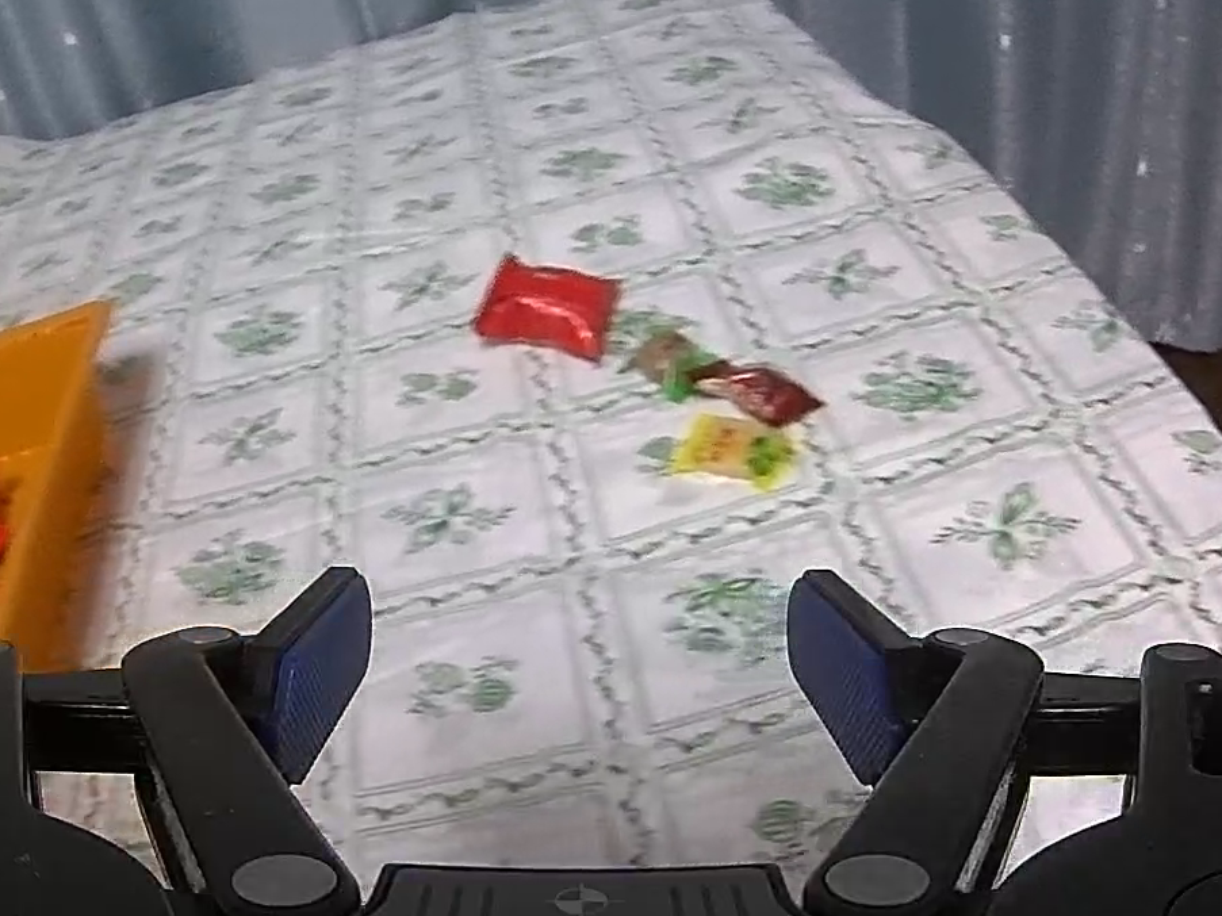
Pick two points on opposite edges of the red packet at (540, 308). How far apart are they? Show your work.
Actual size ≈ 6.2 cm
Edges: (484, 295), (610, 324)
Apparent size = √((610 − 484)² + (324 − 295)²) = 129 px
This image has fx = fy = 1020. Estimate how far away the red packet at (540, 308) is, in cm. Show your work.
Depth = focal length × actual size / apparent size = 1020 × 6.2 / 129 = 49.0 cm
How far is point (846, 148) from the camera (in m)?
0.572
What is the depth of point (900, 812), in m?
0.064
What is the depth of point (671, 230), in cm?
55.1
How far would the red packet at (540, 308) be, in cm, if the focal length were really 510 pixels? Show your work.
Depth = focal length × actual size / apparent size = 510 × 6.2 / 129 = 24.5 cm
